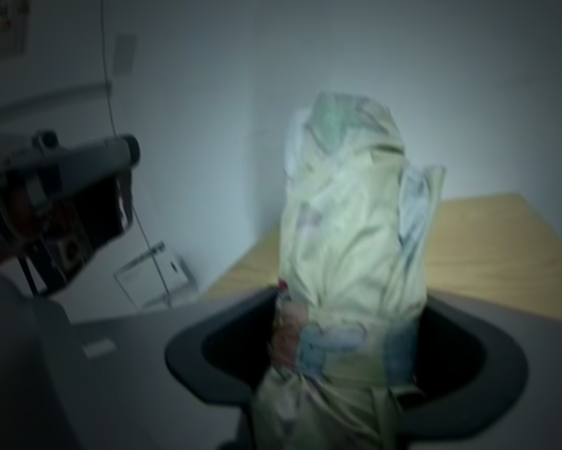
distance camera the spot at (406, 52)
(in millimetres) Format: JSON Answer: {"value_mm": 262}
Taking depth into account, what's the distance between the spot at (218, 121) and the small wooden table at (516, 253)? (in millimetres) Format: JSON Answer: {"value_mm": 783}
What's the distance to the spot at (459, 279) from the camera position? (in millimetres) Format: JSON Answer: {"value_mm": 206}
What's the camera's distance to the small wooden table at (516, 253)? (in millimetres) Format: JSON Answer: {"value_mm": 174}
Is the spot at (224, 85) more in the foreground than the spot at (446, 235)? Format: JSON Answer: {"value": false}
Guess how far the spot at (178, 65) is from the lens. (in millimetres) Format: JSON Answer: {"value_mm": 601}
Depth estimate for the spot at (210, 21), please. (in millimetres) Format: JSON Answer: {"value_mm": 455}
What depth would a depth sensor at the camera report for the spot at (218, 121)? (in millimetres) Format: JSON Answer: {"value_mm": 617}
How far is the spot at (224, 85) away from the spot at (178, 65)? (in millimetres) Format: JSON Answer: {"value_mm": 255}
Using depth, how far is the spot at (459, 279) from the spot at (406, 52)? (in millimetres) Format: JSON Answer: {"value_mm": 418}
